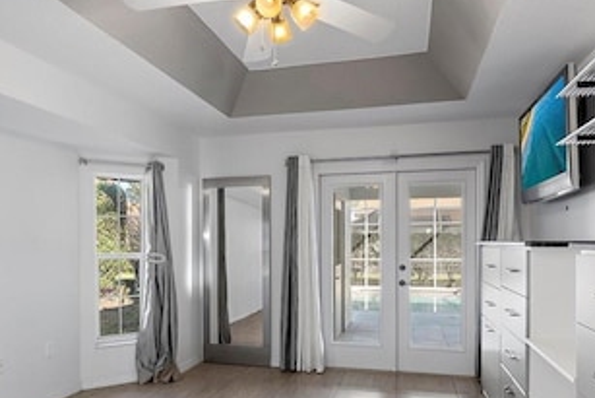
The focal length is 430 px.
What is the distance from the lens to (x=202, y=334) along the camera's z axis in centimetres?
473

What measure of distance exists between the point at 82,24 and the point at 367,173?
2.83m

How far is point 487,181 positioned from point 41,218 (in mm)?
3969

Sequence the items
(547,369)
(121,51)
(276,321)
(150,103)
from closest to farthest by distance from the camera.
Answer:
(547,369) < (121,51) < (150,103) < (276,321)

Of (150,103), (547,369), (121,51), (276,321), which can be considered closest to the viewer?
(547,369)

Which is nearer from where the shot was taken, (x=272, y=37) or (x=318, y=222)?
(x=272, y=37)

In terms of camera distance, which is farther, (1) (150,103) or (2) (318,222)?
(2) (318,222)

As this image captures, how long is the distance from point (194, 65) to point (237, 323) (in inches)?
108

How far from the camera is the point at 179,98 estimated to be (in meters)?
3.61

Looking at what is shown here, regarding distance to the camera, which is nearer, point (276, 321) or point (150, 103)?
point (150, 103)

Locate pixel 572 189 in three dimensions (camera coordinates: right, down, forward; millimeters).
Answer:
(1622, -35, 2510)

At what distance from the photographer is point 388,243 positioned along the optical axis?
14.3 feet

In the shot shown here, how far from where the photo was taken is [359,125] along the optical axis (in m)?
4.43

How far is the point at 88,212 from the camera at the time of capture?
4091mm

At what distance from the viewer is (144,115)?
3905 millimetres

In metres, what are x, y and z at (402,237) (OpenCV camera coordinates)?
(1.07, 0.43, 4.33)

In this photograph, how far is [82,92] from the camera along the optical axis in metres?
3.19

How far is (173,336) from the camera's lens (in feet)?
13.7

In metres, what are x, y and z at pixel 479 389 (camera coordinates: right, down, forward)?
(1.65, 1.73, 3.67)

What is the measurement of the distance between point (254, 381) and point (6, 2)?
3.40m

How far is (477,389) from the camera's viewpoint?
3.67 meters

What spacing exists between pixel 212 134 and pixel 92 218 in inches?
60.1

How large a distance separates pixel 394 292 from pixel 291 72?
7.61 feet
